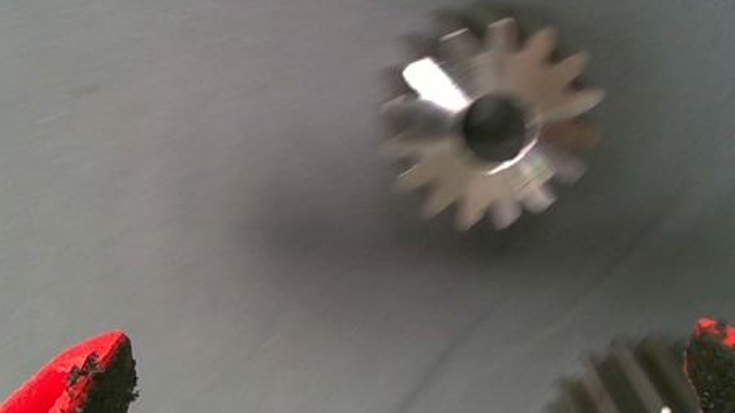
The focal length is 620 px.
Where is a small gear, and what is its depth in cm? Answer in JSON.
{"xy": [489, 127], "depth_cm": 13.7}
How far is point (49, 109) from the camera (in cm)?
14.2
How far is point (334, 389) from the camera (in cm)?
17.8
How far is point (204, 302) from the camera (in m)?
0.164
